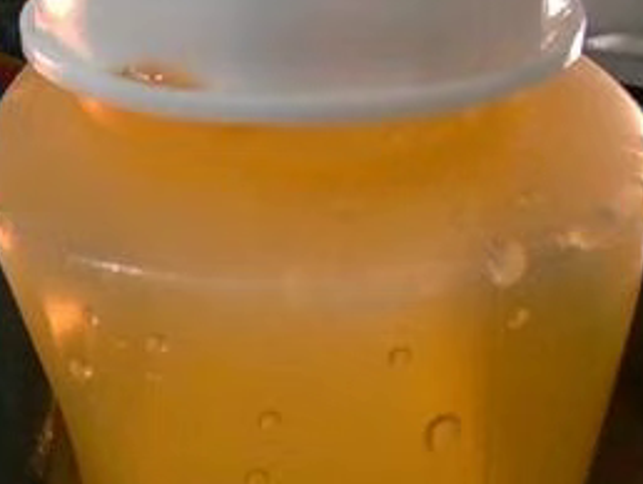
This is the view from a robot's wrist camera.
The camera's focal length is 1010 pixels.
**How far does the camera sit from the point at 400,462, in cm? Return JSON.**
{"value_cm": 6.3}

**How far does the camera sit from the point at 589,412, in cm? Return JSON.**
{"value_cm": 6.8}

**How far does the camera sit from the point at 472,243, in cm? Return JSON.**
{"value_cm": 5.9}

**How far does the camera sit from the point at 93,135, in cm? Return JSON.**
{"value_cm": 6.1}

**How far does the camera sit from the point at 51,230, in cm? Return JSON.**
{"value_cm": 5.9}

